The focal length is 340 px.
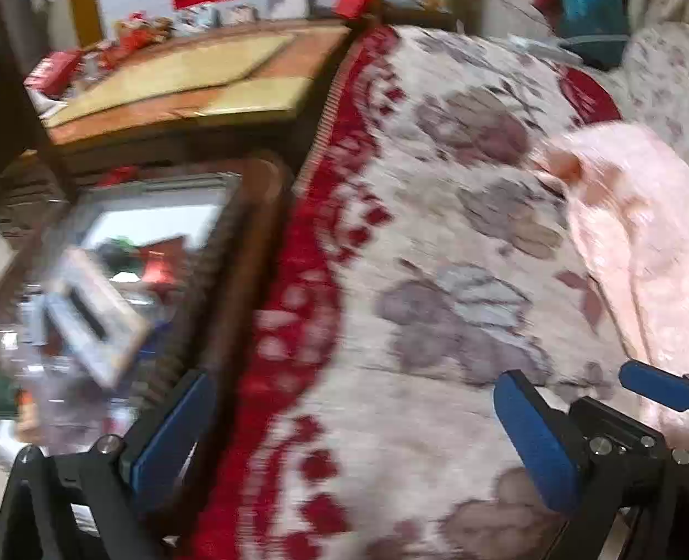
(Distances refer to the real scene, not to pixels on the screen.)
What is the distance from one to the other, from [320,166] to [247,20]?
1.794 metres

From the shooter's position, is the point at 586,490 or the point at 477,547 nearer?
the point at 586,490

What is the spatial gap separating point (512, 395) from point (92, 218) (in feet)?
1.508

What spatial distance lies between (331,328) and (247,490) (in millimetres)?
132

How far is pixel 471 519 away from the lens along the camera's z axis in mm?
160

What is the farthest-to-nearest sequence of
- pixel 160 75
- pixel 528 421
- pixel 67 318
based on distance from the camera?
pixel 160 75, pixel 67 318, pixel 528 421

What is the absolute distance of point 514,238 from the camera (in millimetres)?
315

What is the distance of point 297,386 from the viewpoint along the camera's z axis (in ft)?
0.748

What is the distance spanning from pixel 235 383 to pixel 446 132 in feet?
1.335

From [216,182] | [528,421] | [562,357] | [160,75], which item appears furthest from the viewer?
[160,75]

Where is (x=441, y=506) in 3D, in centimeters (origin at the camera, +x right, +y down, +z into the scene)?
(5.9, 14.0, 16.8)

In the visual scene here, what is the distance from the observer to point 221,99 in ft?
1.709

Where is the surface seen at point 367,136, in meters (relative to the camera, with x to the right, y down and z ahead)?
(0.032, -0.200, 0.441)

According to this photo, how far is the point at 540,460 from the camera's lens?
7.1cm

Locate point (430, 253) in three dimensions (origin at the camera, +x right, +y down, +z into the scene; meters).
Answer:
(0.077, -0.024, 0.297)

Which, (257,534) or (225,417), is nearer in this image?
(257,534)

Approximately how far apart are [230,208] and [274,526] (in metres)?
0.265

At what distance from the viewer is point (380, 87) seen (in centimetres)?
43.4

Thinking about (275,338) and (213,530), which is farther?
(275,338)

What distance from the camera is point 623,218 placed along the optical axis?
0.269 m

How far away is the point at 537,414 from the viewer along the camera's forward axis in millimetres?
77

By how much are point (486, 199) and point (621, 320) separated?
0.655 ft

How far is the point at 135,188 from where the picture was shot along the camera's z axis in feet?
1.070
